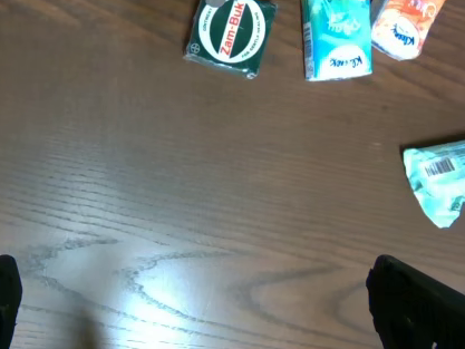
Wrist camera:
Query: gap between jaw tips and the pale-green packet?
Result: 369 millimeters
